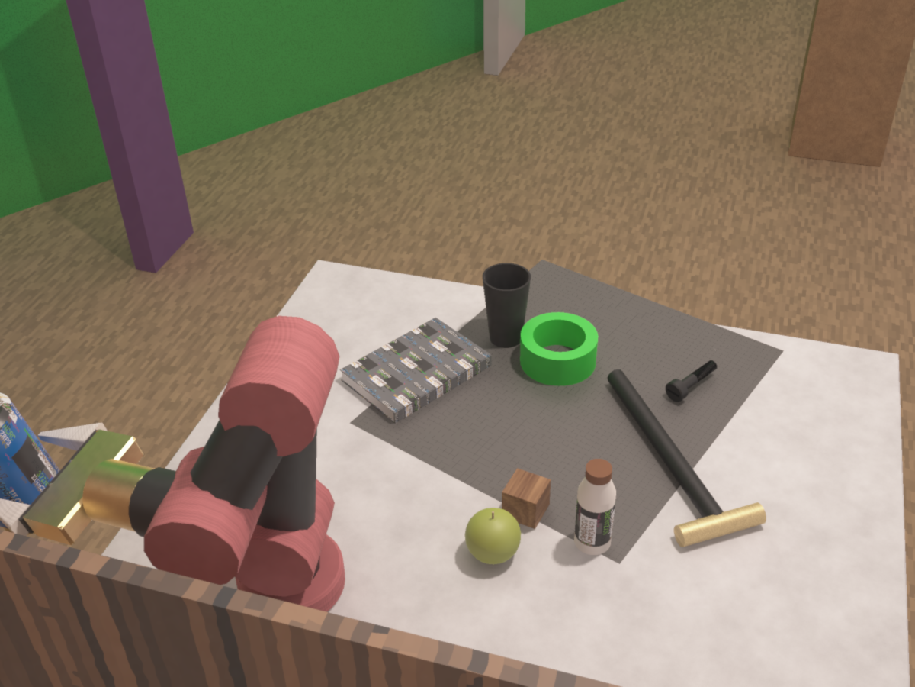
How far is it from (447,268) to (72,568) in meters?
2.386

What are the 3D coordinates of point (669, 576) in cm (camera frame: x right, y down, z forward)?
(24.7, 27.1, 120.2)

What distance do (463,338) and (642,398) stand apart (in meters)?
0.282

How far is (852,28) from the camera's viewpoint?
3.379 metres

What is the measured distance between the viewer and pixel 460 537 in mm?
1255

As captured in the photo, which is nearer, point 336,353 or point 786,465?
point 336,353

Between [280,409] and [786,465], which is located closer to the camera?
[280,409]

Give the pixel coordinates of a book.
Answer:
(415, 369)

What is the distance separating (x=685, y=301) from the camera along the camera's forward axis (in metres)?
3.042

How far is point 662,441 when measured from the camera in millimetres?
1341

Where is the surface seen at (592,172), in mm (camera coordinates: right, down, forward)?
(476, -603, 3649)

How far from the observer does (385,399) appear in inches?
56.04

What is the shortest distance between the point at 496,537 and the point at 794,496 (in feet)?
1.299

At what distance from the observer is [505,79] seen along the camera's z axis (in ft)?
14.028

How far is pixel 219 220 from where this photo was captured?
3453 mm

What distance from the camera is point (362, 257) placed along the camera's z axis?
3.259 metres

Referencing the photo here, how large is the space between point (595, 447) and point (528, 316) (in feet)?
0.986

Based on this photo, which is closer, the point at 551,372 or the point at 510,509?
the point at 510,509
